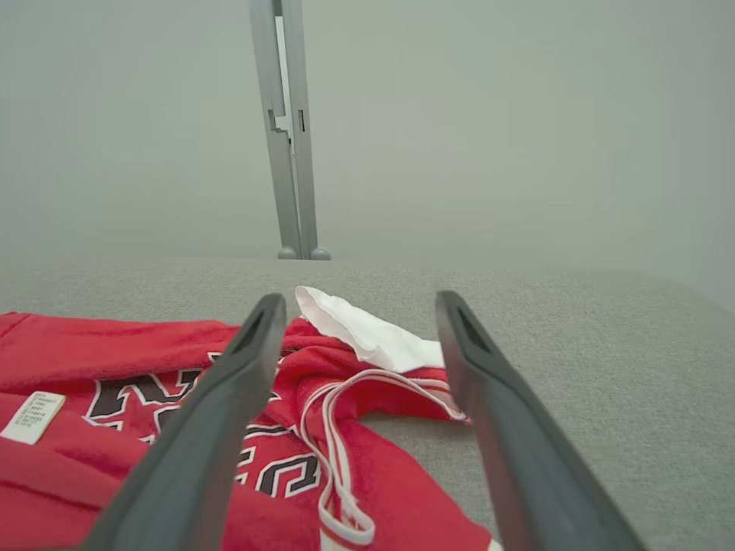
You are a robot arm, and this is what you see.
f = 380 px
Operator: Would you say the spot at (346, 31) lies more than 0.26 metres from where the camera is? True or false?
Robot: True.
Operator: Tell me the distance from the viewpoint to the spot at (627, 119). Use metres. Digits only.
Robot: 0.607
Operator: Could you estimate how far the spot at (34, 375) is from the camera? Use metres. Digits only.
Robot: 0.243
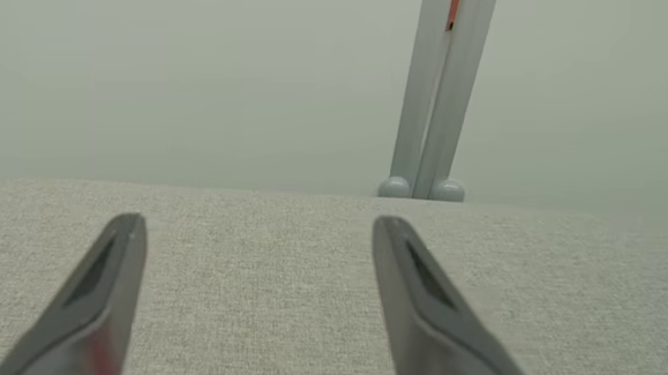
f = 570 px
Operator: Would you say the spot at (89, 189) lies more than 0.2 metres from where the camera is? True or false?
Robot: True.
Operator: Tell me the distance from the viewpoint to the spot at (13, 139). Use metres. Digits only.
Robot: 0.659
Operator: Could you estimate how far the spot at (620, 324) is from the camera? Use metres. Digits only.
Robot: 0.309
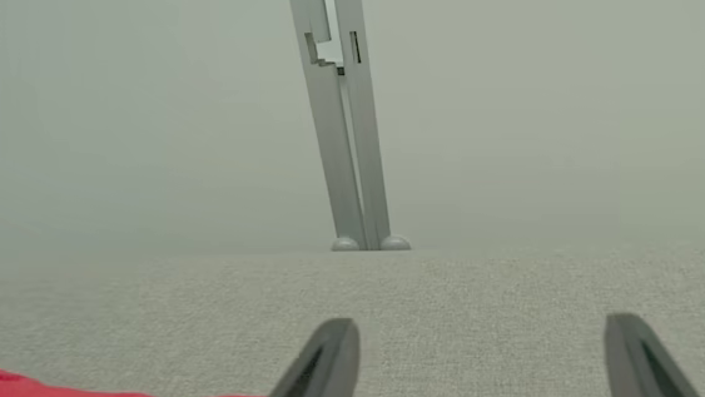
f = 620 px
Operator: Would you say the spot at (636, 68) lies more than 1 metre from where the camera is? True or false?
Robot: False.
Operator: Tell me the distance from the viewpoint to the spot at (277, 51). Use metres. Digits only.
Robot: 0.782
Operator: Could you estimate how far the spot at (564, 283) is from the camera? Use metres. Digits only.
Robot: 0.429
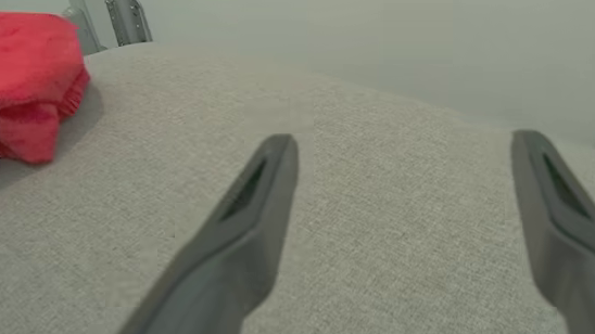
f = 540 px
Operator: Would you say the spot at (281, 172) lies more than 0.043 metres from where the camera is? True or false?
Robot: True.
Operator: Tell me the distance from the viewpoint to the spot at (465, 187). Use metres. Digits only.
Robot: 0.312
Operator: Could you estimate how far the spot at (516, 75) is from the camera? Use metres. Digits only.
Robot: 0.634
